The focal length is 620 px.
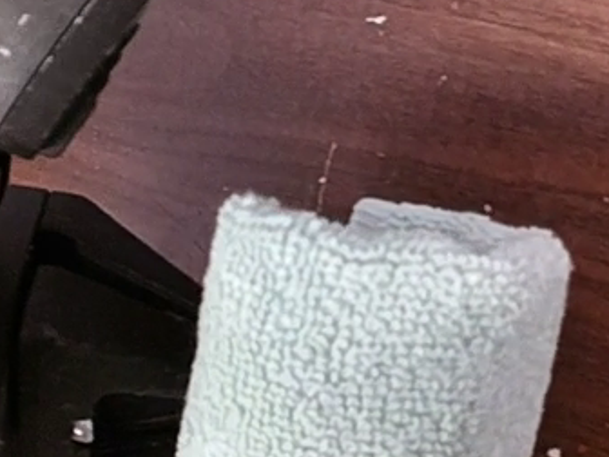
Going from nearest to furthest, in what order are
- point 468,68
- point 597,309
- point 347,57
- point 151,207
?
point 597,309
point 468,68
point 347,57
point 151,207

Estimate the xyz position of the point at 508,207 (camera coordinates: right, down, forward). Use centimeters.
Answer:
(4.5, -0.5, 13.2)

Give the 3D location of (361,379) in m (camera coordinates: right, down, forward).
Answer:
(0.007, 0.020, 0.079)

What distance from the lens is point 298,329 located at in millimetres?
82

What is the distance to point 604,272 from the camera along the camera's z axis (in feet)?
0.387

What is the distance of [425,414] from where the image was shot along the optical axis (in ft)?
0.255

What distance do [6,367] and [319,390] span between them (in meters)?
0.047

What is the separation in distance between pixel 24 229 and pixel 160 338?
34mm

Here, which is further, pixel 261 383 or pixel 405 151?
pixel 405 151

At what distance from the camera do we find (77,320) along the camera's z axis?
0.319 ft

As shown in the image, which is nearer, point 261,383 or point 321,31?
point 261,383

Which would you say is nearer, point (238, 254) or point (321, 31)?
point (238, 254)

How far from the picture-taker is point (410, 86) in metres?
0.150

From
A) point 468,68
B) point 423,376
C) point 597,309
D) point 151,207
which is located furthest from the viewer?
point 151,207

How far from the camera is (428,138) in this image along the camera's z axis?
0.476ft

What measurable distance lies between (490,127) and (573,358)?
56 millimetres

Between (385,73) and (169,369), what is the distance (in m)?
0.092

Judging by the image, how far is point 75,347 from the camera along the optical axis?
0.093 m

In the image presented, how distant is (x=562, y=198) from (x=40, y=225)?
109mm

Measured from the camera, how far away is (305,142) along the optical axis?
0.167 m

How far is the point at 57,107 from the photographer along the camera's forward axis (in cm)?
7.9

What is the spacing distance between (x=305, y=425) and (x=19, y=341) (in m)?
0.047

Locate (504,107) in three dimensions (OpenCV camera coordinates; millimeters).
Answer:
(45, -28, 134)
